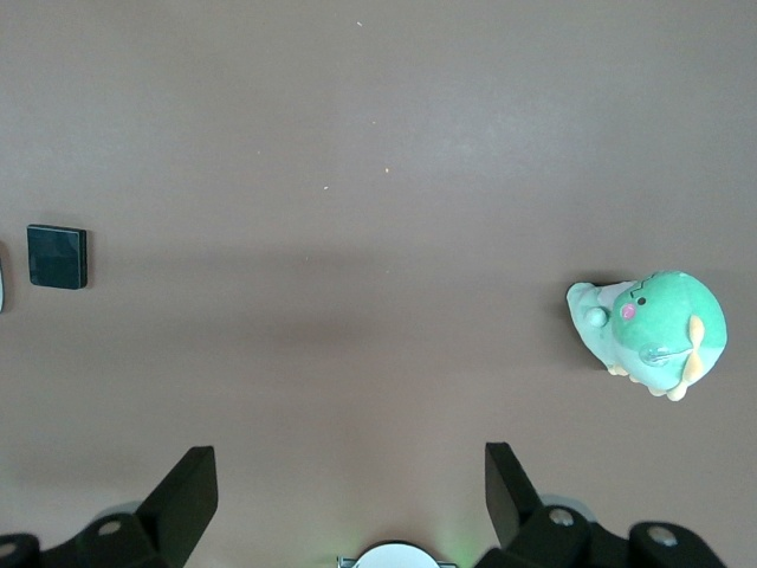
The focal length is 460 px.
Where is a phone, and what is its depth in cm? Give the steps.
Pixel: (58, 257)
Endpoints: (57, 227), (57, 288)
Apparent size = 288 - 227 = 61 px
True size ≈ 8.4 cm
Depth = focal length * true size / apparent size = 460 * 8.4 / 61 = 63.3 cm
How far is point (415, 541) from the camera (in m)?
0.712
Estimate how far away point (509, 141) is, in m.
0.576
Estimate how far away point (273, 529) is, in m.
0.719
